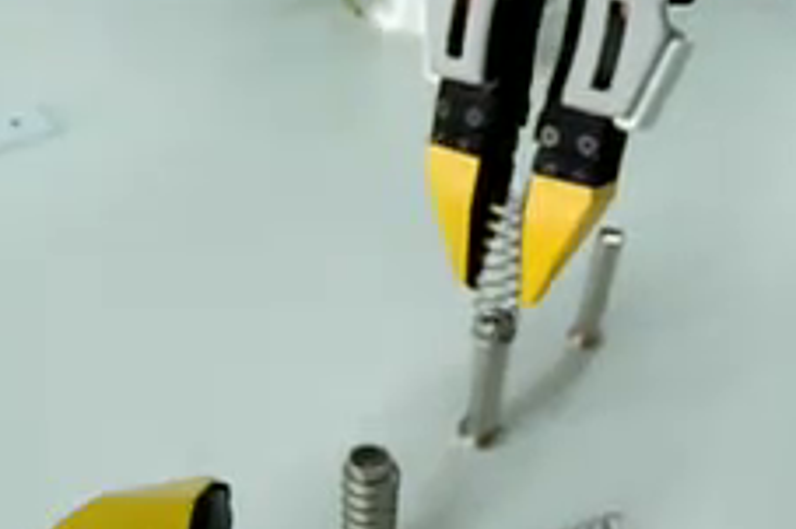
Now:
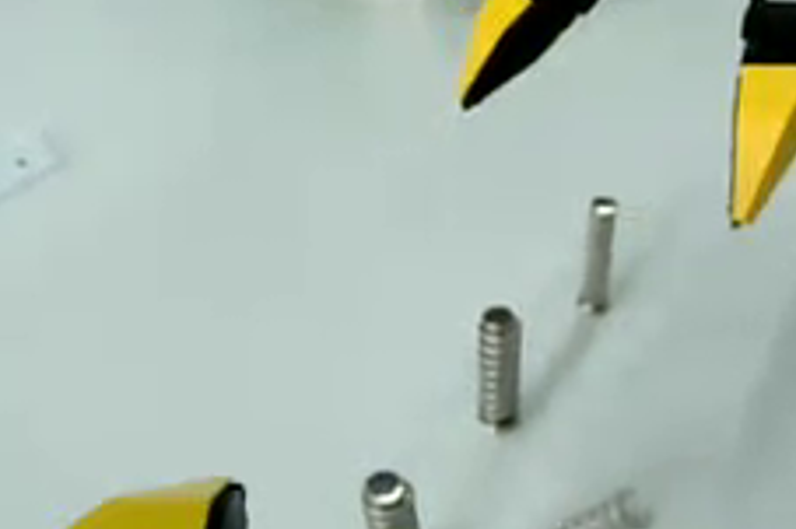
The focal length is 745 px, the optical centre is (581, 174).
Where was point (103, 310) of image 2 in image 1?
[80, 271]
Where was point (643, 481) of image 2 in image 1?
[629, 508]
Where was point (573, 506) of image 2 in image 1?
[553, 524]
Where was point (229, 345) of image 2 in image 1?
[208, 324]
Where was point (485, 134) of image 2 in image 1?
hidden
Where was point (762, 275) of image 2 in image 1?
[752, 331]
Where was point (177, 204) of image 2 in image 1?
[169, 188]
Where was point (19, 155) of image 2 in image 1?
[14, 116]
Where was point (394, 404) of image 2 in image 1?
[374, 404]
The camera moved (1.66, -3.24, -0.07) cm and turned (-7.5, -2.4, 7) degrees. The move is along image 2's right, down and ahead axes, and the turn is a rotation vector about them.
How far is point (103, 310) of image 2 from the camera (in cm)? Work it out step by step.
Same point in image 1: (80, 271)
Lens distortion: too large to triangulate
Depth by eye ≈ 30.9 cm
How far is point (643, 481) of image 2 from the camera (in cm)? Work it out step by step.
Same point in image 1: (629, 508)
Lens distortion: too large to triangulate
Depth by eye ≈ 26.5 cm
